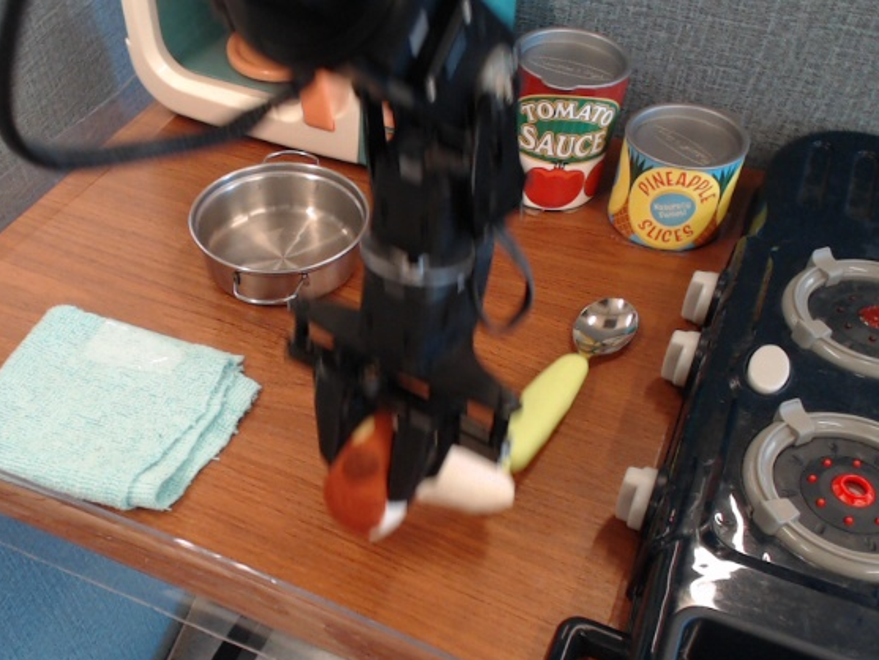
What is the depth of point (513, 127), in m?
0.302
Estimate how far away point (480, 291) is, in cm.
36.6
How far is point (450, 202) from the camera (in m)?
0.307
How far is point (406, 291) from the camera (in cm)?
33.1
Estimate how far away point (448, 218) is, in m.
0.311
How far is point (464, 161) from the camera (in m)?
0.310
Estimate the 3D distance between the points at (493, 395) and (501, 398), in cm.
0.3
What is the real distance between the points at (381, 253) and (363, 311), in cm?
3.0
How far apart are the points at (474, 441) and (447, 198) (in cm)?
9.6
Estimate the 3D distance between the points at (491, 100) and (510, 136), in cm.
2.6
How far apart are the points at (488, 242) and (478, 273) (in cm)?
1.3
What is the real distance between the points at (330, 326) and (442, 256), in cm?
6.3
